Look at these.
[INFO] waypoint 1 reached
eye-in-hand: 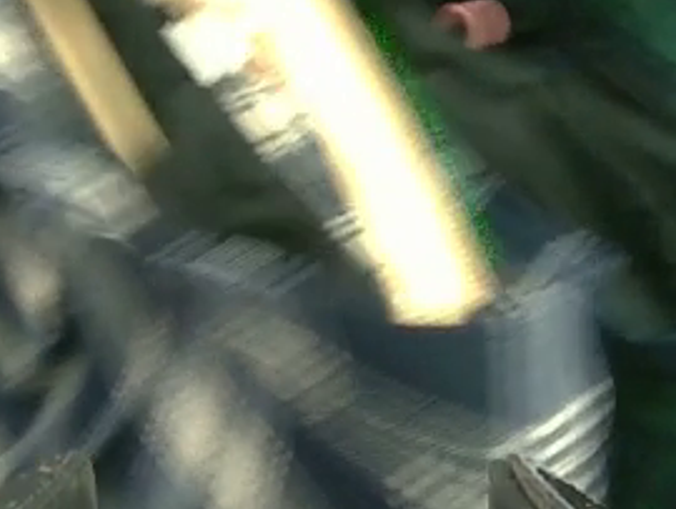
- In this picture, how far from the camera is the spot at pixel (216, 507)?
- 31.0 cm
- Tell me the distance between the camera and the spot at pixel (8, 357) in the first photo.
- 52.1 cm
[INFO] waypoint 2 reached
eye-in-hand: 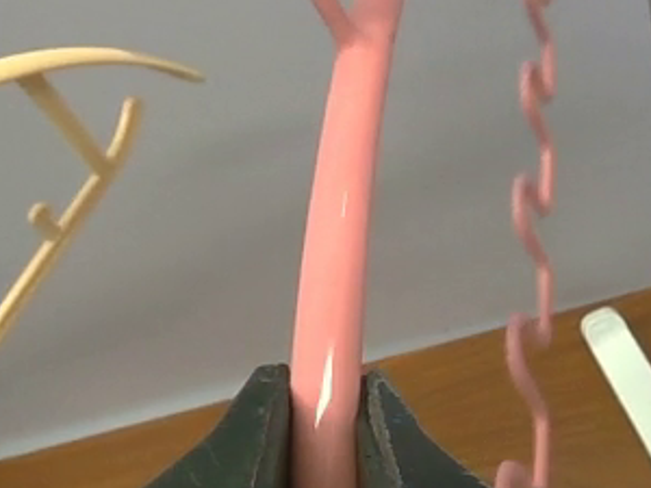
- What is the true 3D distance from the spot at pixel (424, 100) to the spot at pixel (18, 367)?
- 40.4 cm
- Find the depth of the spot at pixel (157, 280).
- 61.2 cm
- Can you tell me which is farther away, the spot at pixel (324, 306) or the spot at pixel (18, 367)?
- the spot at pixel (18, 367)
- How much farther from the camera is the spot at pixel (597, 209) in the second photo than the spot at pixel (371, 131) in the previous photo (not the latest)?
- 35.2 cm
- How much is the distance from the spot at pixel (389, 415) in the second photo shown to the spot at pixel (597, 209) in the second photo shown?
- 48.9 cm
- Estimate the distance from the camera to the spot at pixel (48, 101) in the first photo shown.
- 32.5 cm
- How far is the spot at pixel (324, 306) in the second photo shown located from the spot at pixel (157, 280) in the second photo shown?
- 49.5 cm
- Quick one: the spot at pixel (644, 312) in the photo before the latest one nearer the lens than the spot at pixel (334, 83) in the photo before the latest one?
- no
